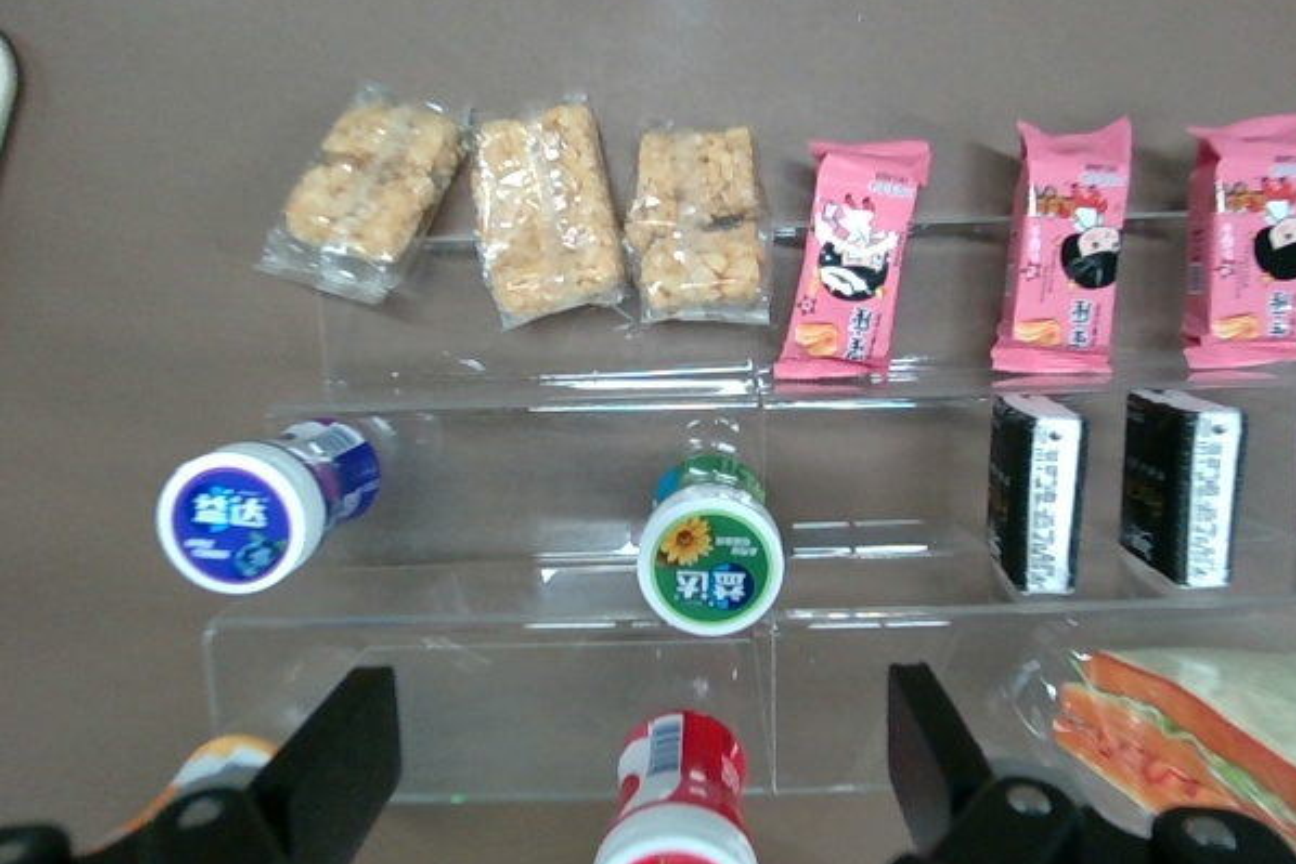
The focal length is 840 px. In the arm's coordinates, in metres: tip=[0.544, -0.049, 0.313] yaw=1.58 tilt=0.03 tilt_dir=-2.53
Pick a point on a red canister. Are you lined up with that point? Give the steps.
Red canister: pixel (675, 852)
Where the gripper would land: (698, 421)
Error right in the image ≈ -0.003 m
Error up in the image ≈ -0.100 m
Image right, in the arm's axes = (cos(yaw), sin(yaw)) = (cos(1.58), sin(1.58)) = (-0.009, 1.000)
Image up, in the arm's axes = (-sin(yaw), cos(yaw)) = (-1.000, -0.009)
Move = error right × image right + error up × image up = -0.003 × (-0.009, 1.000) + (-0.100) × (-1.000, -0.009) = (0.100, -0.002) m
Target = tip + move = (0.544, -0.049) + (0.100, -0.002) = (0.644, -0.051) m
Length of the move = √(0.100² + (-0.002)²) = 0.100 m
Lined up (within 0.02 m)? 0.100 ≥ 0.02, so no
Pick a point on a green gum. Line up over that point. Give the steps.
Green gum: pixel (711, 555)
Where the gripper would land: (698, 421)
Error right in the image ≈ 0.009 m
Error up in the image ≈ -0.026 m
Image right, in the arm's axes = (cos(yaw), sin(yaw)) = (cos(1.58), sin(1.58)) = (-0.009, 1.000)
Image up, in the arm's axes = (-sin(yaw), cos(yaw)) = (-1.000, -0.009)
Move = error right × image right + error up × image up = 0.009 × (-0.009, 1.000) + (-0.026) × (-1.000, -0.009) = (0.026, 0.009) m
Target = tip + move = (0.544, -0.049) + (0.026, 0.009) = (0.570, -0.040) m
Length of the move = √(0.026² + 0.009²) = 0.028 m
Already lined up (within 0.02 m)? 0.028 ≥ 0.02, so no
